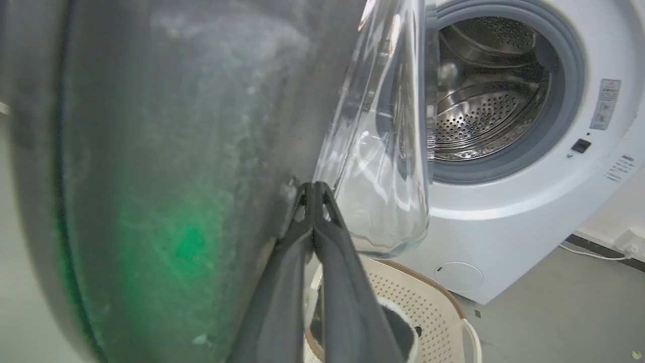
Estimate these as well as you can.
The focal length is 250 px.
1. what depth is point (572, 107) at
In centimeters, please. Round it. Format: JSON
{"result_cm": 39}
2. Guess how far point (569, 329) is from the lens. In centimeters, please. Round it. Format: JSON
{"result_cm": 66}
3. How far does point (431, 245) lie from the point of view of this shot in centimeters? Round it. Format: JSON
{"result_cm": 60}
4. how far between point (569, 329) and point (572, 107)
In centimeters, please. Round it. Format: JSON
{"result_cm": 70}
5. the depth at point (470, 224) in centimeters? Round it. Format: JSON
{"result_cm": 53}
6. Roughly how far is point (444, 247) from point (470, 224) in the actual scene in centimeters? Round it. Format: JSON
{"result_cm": 9}
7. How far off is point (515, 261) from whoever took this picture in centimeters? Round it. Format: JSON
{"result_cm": 54}
